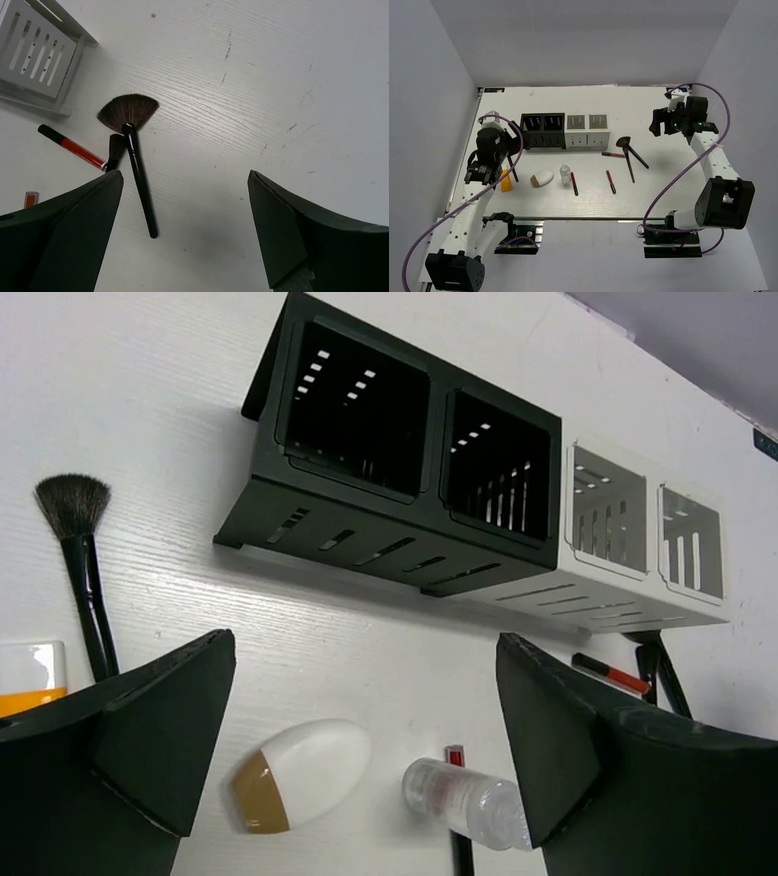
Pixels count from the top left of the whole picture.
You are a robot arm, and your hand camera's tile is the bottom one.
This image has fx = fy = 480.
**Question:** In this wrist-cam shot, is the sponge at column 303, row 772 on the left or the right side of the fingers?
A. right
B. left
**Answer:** B

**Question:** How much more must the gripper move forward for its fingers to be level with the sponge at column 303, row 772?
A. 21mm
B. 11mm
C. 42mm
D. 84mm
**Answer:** A

